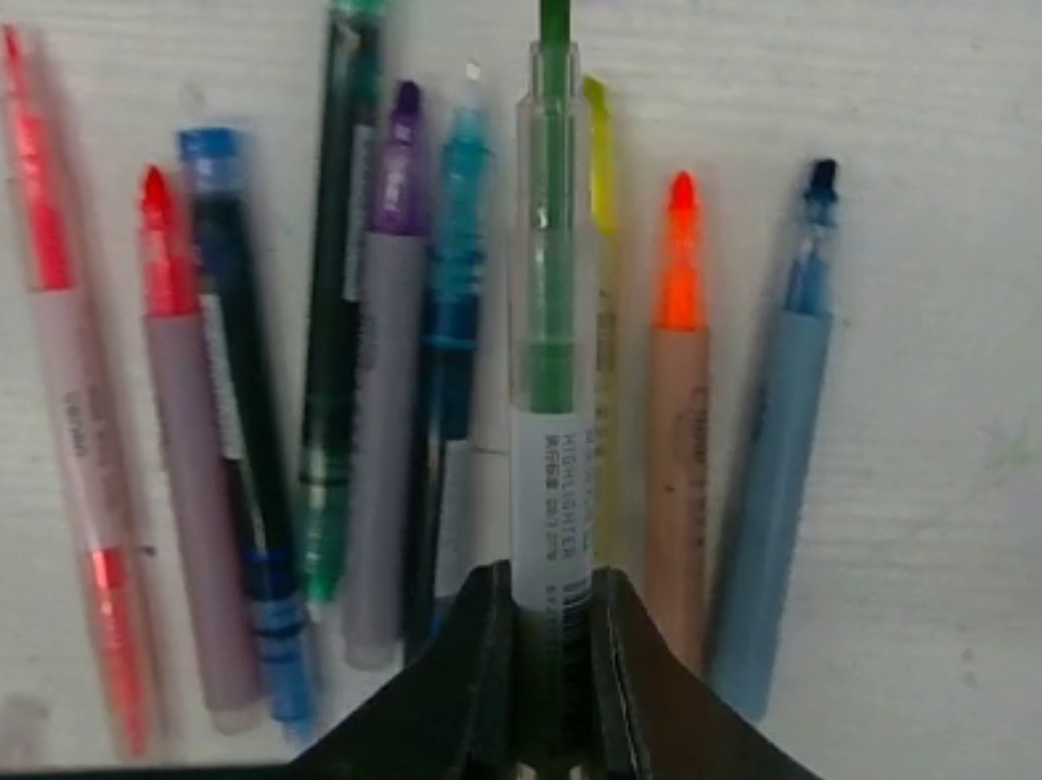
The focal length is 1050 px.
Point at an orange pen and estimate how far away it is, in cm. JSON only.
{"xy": [680, 362], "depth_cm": 17.6}
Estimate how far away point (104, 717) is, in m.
0.208
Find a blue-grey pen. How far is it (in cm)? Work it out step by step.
Position in the image: (255, 473)
Edges: (206, 127), (293, 737)
Apparent size = √((293 - 206)² + (737 - 127)²) = 616 px
True size ≈ 11.4 cm
Depth = focal length · true size / apparent size = 1050 · 11.4 / 616 = 19.4 cm
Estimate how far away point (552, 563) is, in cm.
12.4
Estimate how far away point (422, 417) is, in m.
0.183
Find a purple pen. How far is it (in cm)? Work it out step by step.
Position in the image: (396, 224)
Edges: (370, 668), (406, 82)
Apparent size = √((406 - 370)² + (668 - 82)²) = 587 px
True size ≈ 10.4 cm
Depth = focal length · true size / apparent size = 1050 · 10.4 / 587 = 18.6 cm
